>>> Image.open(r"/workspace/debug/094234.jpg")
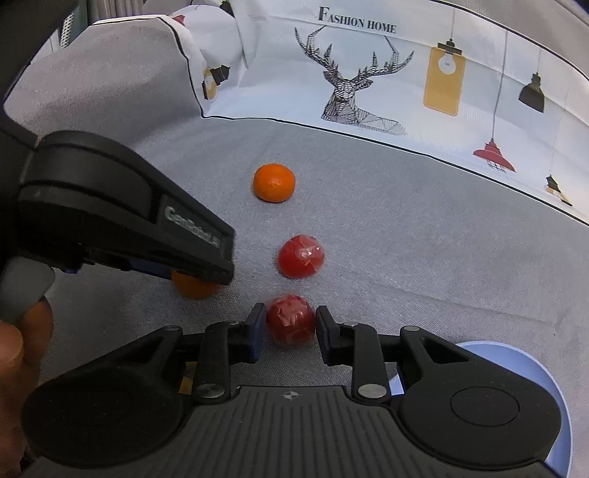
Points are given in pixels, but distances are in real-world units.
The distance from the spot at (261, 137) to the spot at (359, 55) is 22.8 centimetres.
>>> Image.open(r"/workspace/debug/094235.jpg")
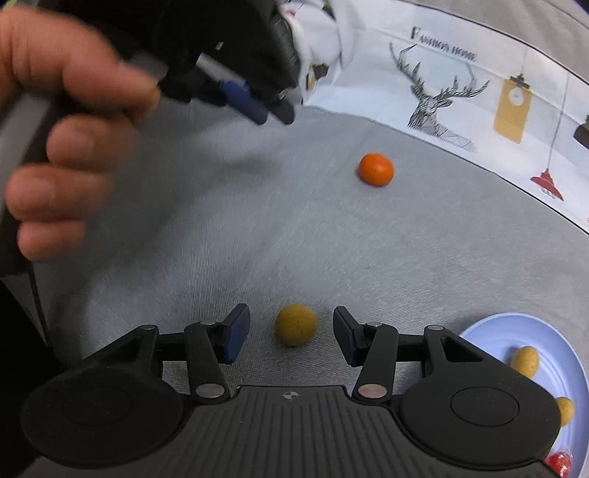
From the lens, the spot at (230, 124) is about 32.6 centimetres away.
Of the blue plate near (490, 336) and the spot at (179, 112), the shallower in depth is the blue plate near (490, 336).
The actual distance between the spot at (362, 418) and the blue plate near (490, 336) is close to 18.2 centimetres.
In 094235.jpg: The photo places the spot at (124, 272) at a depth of 20.9 centimetres.
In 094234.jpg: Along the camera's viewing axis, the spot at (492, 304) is 18.6 centimetres out.
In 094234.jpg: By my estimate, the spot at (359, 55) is 35.6 centimetres from the camera.
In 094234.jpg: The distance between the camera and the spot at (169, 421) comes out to 4.3 centimetres.
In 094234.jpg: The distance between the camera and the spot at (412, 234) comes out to 23.4 centimetres.
